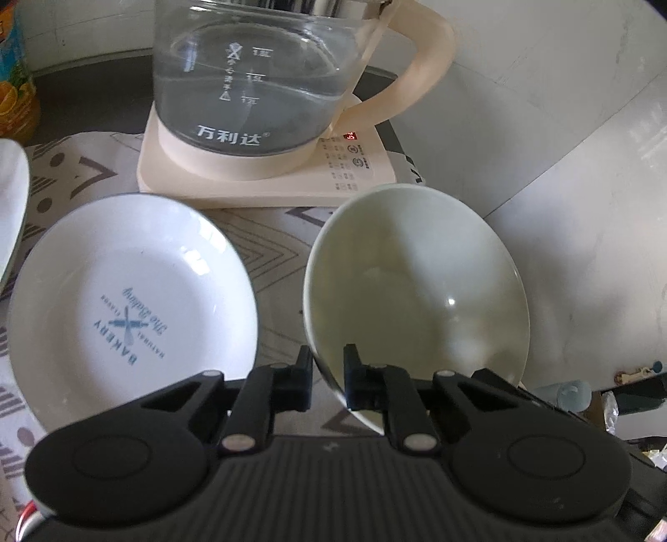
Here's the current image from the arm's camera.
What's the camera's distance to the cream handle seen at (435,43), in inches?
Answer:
It's roughly 6.4 inches from the lens.
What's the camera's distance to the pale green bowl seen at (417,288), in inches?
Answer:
It's roughly 8.6 inches from the lens.
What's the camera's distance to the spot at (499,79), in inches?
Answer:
It's roughly 14.2 inches from the lens.
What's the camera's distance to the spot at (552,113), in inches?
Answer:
It's roughly 17.0 inches from the lens.
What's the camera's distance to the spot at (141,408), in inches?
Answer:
It's roughly 2.5 inches from the lens.
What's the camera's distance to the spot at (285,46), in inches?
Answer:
It's roughly 5.0 inches from the lens.
